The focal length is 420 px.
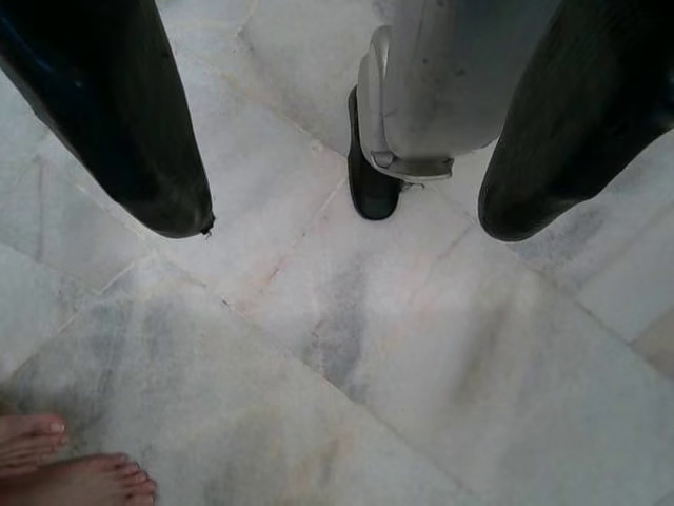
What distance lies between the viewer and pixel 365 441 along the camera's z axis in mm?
612

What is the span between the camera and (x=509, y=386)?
0.62 metres

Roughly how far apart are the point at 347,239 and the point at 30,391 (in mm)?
511

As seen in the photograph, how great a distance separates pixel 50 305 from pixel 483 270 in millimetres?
633

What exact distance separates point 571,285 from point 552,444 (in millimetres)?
239

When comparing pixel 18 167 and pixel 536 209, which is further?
pixel 18 167

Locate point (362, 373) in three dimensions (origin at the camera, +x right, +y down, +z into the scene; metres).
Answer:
(0.038, 0.170, 0.610)

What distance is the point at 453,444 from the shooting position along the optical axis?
0.62 meters

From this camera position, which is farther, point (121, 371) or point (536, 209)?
point (121, 371)

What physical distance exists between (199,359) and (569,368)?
54.2cm

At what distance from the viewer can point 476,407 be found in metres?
0.62

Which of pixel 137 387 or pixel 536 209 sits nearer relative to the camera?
pixel 536 209

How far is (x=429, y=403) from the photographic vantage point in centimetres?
61.4

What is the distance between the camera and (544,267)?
0.61m

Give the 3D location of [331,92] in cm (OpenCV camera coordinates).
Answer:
(-0.8, -23.3, 59.6)

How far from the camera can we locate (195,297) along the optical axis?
0.60 meters

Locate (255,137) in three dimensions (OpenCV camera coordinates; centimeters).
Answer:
(-11.6, -17.0, 59.9)

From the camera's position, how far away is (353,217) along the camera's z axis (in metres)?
0.60

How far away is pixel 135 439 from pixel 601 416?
68.9 cm

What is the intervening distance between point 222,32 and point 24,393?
1.950 ft

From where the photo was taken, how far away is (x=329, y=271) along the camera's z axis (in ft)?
1.99
